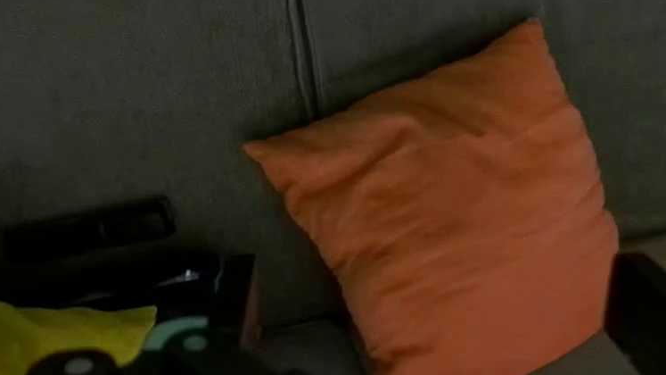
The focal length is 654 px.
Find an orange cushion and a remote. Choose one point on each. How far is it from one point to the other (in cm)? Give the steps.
Orange cushion: pixel (461, 225), depth ≈ 78.5 cm
Remote: pixel (132, 224), depth ≈ 80.6 cm
Gap across the image ≈ 40.0 cm
Depth gap = 80.6 - 78.5 = 2.1 cm
Distance = √(gap across the image² + depth gap²) = √(40.0² + 2.1²) = 40.1 cm
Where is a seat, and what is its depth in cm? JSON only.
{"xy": [50, 65], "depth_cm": 71.2}
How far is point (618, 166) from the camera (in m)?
0.966
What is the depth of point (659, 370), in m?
0.138
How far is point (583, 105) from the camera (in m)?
0.905
